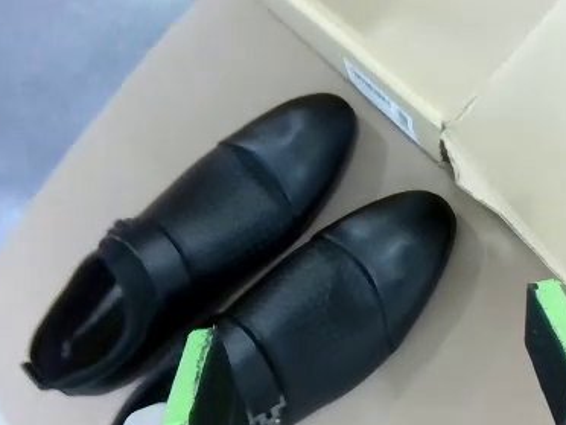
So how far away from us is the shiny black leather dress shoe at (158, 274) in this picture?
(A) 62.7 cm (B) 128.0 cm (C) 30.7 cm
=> C
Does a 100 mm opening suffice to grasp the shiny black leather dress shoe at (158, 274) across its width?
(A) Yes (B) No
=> A
